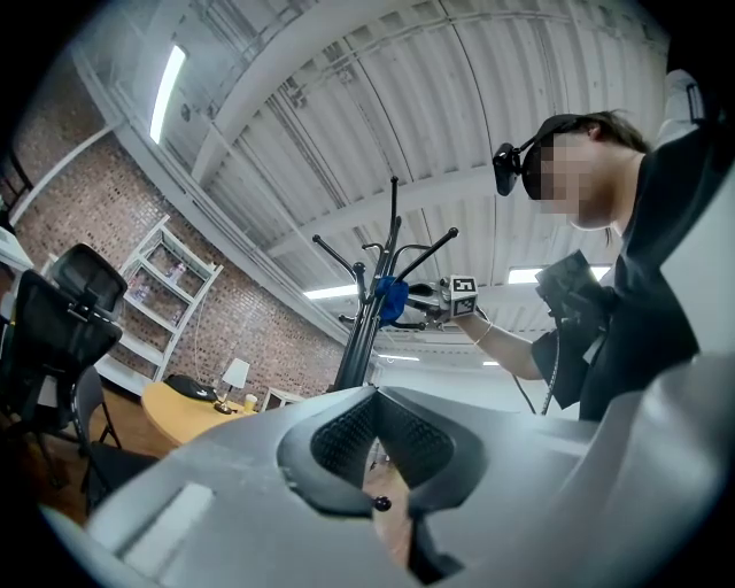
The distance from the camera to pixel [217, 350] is 7 feet.
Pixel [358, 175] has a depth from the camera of 5 feet.
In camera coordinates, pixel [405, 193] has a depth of 5 feet.
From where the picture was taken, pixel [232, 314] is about 8 feet away.
